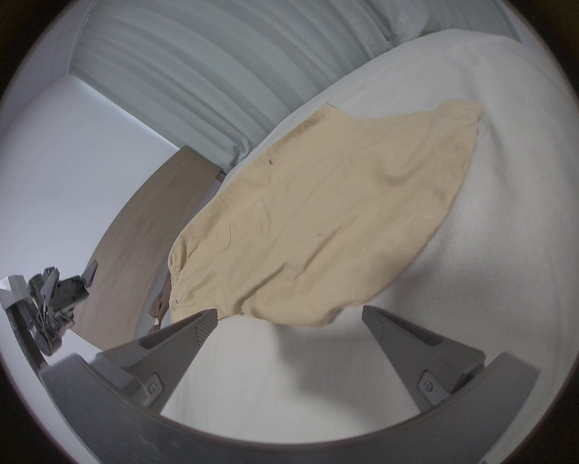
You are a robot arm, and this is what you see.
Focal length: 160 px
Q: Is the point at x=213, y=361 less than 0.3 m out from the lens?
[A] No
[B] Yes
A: [B]
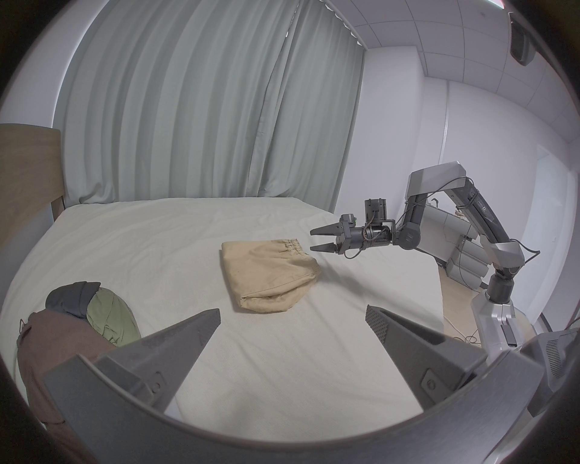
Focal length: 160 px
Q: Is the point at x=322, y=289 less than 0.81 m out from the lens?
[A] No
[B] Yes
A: [B]
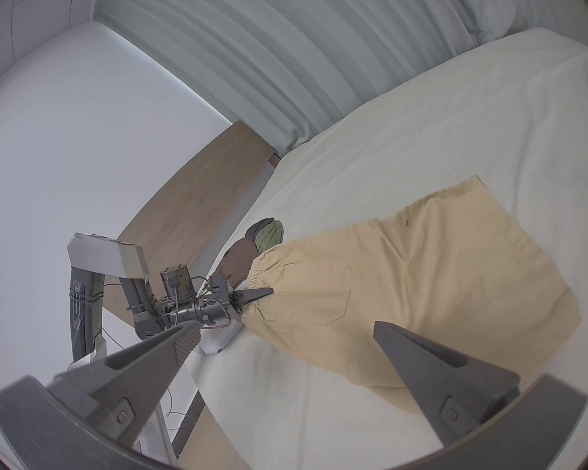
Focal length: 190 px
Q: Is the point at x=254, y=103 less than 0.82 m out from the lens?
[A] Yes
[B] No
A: [B]
